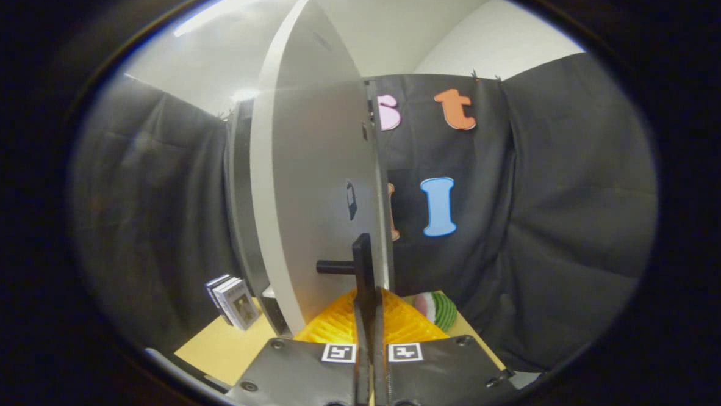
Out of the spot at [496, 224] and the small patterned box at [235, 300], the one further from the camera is the spot at [496, 224].
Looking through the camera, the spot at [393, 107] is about 87.4 centimeters away.
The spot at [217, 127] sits 95.5 centimeters from the camera.
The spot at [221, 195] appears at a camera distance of 96.7 centimeters.
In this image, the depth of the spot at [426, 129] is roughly 85.7 centimeters.
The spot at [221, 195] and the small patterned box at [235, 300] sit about 68.6 centimeters from each other.
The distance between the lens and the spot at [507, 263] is 82.6 centimeters.
